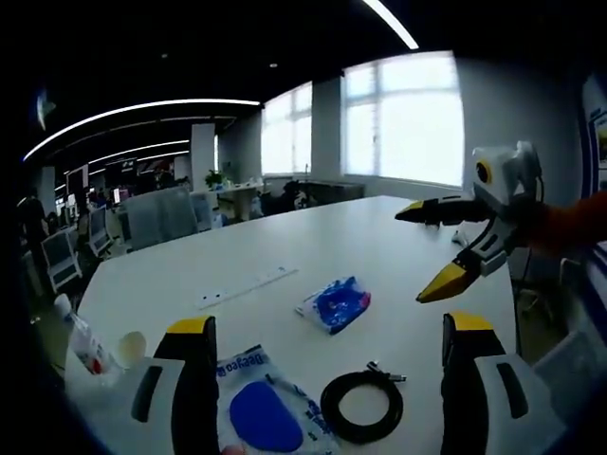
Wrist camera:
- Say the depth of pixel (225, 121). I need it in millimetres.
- About 4798 millimetres.
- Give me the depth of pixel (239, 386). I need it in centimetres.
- About 19.8 centimetres.
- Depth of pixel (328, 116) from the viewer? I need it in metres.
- About 2.725 metres.
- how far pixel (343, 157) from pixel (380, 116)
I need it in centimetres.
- About 83.0 centimetres.
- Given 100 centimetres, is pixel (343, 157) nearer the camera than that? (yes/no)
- No.
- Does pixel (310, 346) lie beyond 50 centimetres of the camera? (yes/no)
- No.
